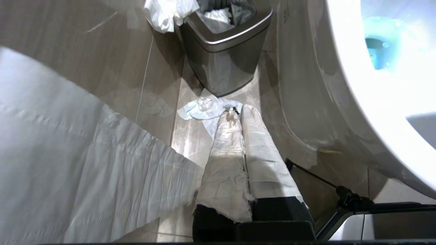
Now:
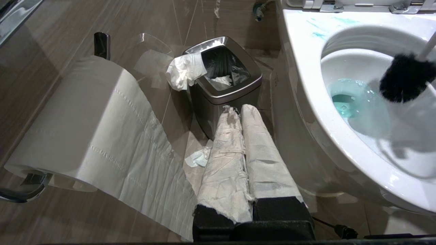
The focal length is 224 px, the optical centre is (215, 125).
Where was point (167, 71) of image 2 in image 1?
[145, 6]
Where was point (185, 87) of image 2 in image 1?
[171, 29]
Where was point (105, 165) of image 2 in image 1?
out of view
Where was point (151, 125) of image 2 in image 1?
[107, 126]
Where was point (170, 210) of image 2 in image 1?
[157, 200]
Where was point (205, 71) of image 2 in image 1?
[196, 5]
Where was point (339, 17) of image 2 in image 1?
out of view
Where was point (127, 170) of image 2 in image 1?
[66, 219]
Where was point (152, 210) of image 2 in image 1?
[130, 223]
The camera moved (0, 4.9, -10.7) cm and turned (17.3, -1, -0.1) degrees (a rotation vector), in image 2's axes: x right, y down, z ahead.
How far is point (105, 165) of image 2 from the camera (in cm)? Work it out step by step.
Same point in image 1: out of view, so can't triangulate
Depth by eye: about 18.1 cm
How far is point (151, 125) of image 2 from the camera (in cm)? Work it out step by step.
Same point in image 1: (107, 126)
Lens distortion: small
Corrected for the turn = (107, 126) rotated by (-17.3, 1, 0.1) degrees = (107, 195)
Disparity in y = 195 - 125 = 70 px
Pixels from centre = 195 - 125 = 70 px
Depth = (focal length * move down - pixels from centre * move ahead) / disparity = (224 * 4.9 - 70 * (-10.7)) / 70 = (1097.6 - (-749)) / 70 = 1846.6 / 70 = 26.4 cm
